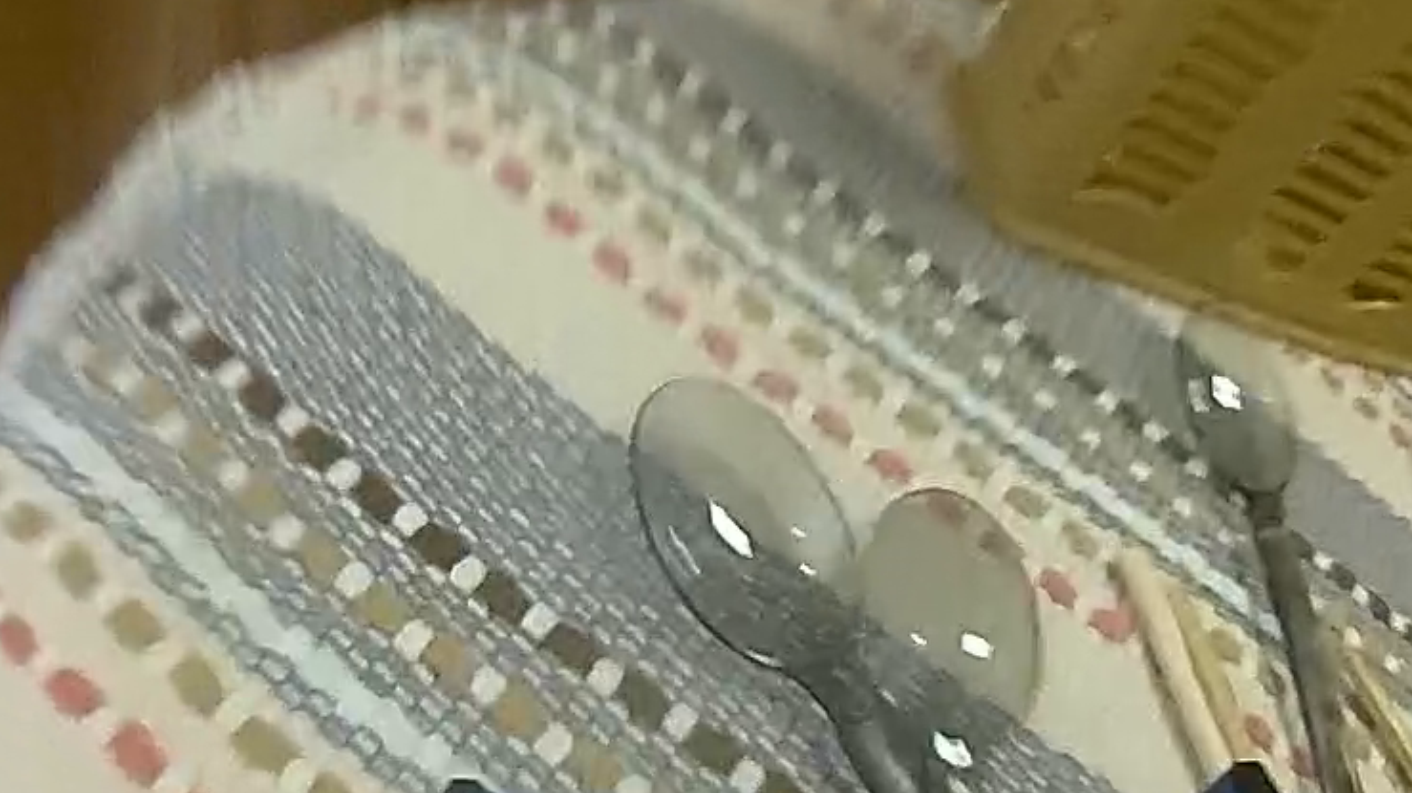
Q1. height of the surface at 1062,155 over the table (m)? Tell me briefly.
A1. The surface at 1062,155 is 0.022 metres above the table.

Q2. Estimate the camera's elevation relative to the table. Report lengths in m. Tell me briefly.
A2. The camera is 0.169 metres above the table.

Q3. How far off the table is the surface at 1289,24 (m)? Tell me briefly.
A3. The surface at 1289,24 is 0.084 metres above the table.

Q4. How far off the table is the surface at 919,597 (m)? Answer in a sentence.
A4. Measured up from the table, the surface at 919,597 is at 0.000 metres.

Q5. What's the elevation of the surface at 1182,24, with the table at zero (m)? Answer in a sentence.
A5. Measured up from the table, the surface at 1182,24 is at 0.070 metres.

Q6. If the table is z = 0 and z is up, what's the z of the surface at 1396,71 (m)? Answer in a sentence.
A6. Relative to the table, the height of the surface at 1396,71 is 0.087 metres.

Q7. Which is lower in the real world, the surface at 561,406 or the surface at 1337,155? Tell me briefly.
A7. The one that's lower is the surface at 561,406.

